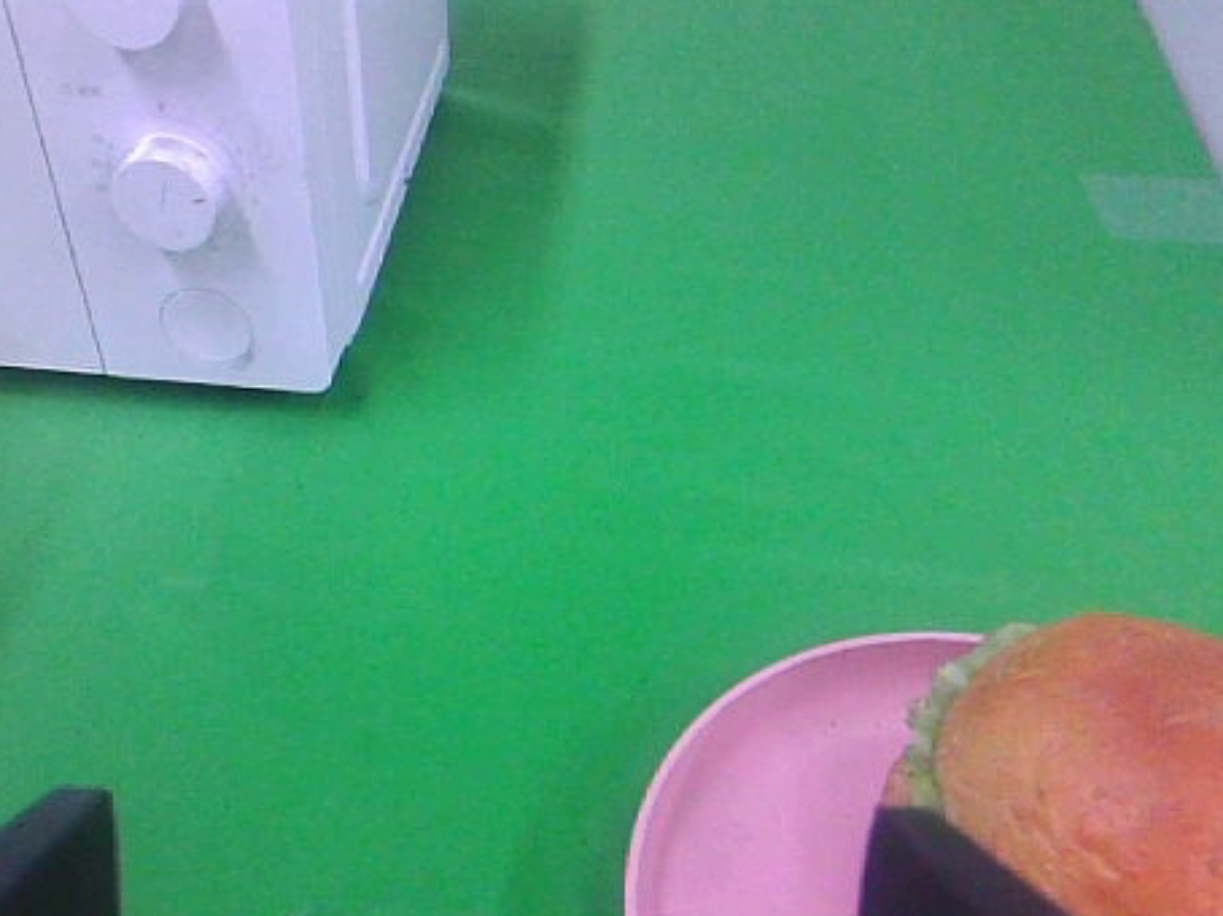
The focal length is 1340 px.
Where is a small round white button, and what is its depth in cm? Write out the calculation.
Position in the image: (168, 184)
Endpoints: (118, 165), (219, 215)
Apparent span = sqrt((219 - 118)**2 + (215 - 165)**2) = 113 px
Real span ~ 3.6 cm
Depth = focal length * real span / apparent span = 1340 * 3.6 / 113 = 42.7 cm
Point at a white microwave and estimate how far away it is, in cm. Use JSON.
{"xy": [36, 157], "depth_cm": 46.8}
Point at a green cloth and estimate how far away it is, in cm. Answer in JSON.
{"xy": [766, 348], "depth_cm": 57.2}
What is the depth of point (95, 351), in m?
0.527
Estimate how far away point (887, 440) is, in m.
0.534
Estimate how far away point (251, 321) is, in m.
0.509
